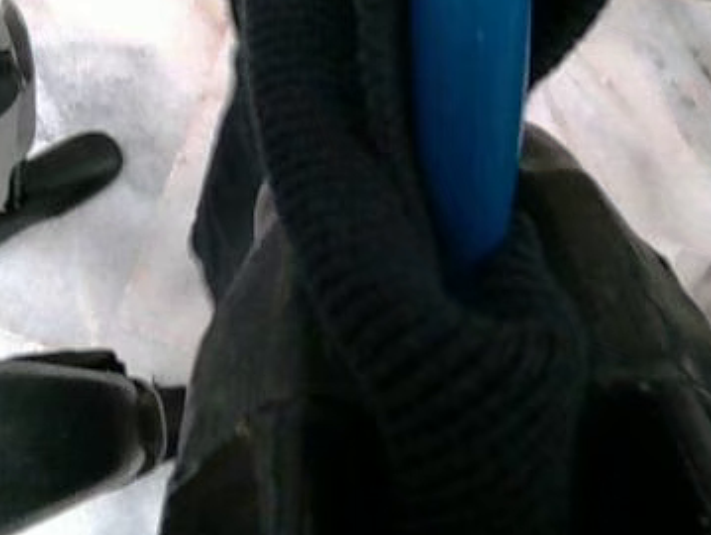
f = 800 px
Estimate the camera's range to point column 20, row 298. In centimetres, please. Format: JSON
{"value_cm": 83.3}
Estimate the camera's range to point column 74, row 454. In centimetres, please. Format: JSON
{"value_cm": 41.2}
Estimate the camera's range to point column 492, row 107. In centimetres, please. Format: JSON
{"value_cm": 5.9}
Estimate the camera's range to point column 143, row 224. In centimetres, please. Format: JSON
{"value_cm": 85.8}
